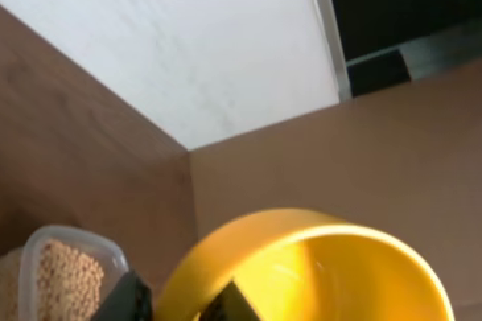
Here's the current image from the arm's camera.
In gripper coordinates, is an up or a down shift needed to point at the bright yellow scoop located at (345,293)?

down

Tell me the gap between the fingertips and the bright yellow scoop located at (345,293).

6.4 cm

